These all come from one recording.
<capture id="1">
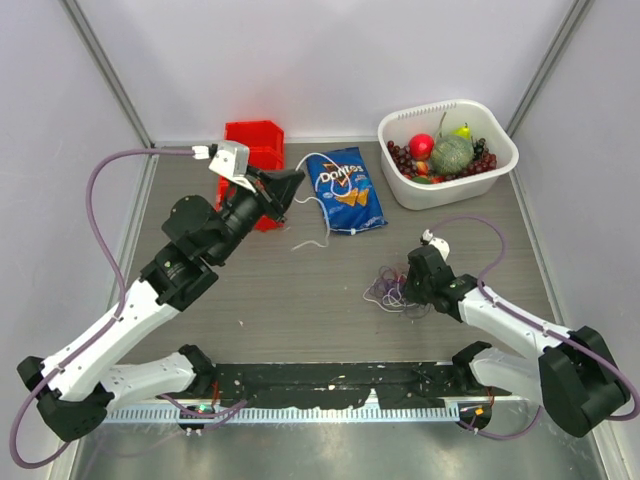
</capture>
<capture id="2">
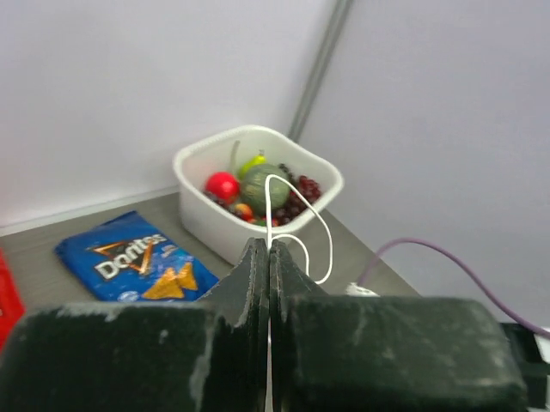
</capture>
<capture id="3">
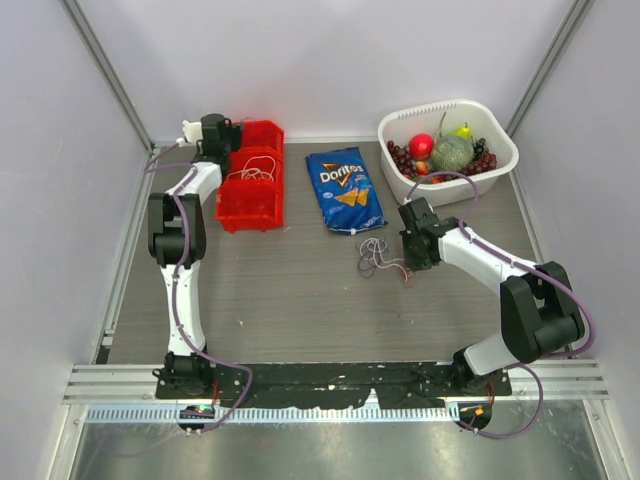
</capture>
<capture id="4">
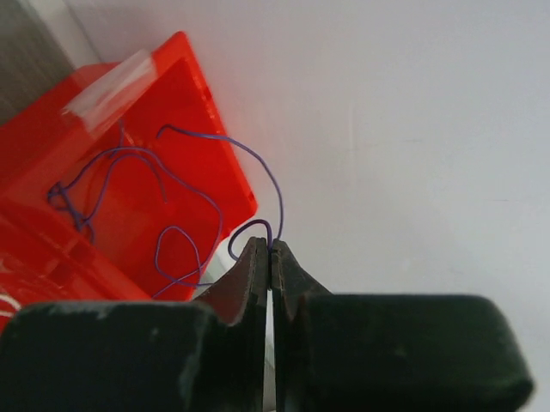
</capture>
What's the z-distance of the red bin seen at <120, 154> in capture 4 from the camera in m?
From the lens, the red bin seen at <120, 154> in capture 4 is about 0.234 meters away.
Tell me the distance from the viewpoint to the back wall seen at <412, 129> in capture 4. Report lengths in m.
The distance from the camera to the back wall seen at <412, 129> in capture 4 is 0.194 meters.
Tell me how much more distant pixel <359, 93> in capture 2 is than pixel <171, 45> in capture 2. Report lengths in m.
The depth of pixel <359, 93> in capture 2 minus the depth of pixel <171, 45> in capture 2 comes out to 0.221 meters.
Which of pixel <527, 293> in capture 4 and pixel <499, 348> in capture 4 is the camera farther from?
Looking at pixel <527, 293> in capture 4 and pixel <499, 348> in capture 4, the one further back is pixel <527, 293> in capture 4.
